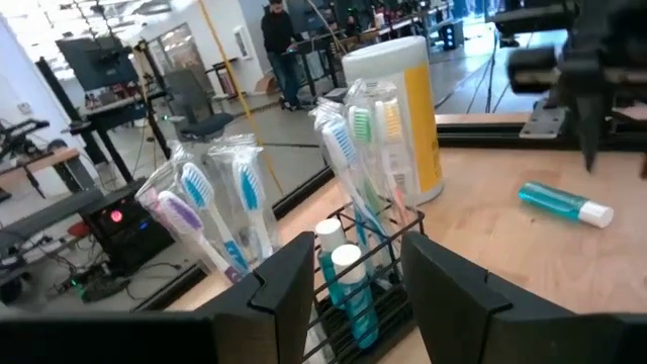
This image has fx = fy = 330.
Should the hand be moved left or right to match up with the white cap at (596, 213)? right
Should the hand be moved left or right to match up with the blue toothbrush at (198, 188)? left
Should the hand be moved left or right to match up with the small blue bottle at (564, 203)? right
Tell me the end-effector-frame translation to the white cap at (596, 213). Right: 26.8 cm, down: 8.6 cm, forward: 20.8 cm
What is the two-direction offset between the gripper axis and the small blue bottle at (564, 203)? Right: 25.2 cm, down: 8.6 cm
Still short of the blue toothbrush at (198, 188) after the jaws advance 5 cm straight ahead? Yes
